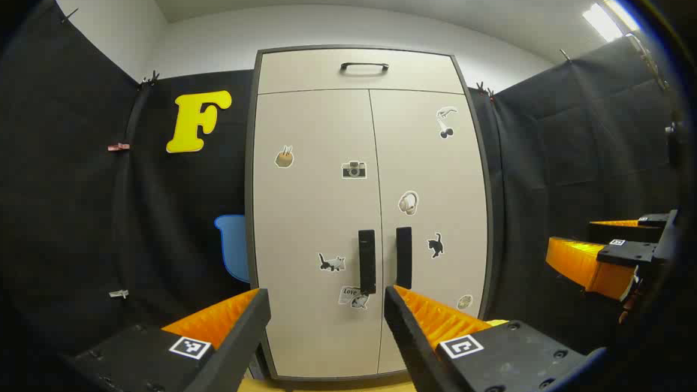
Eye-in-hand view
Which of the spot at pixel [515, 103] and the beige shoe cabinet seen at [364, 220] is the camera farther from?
the spot at pixel [515, 103]
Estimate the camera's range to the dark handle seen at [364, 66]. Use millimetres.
507 millimetres
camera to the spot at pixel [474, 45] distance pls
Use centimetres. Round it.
161 centimetres
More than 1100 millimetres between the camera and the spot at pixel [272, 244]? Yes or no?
no
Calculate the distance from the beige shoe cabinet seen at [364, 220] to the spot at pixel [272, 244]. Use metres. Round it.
0.19 metres
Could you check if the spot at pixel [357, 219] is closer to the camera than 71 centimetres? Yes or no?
yes
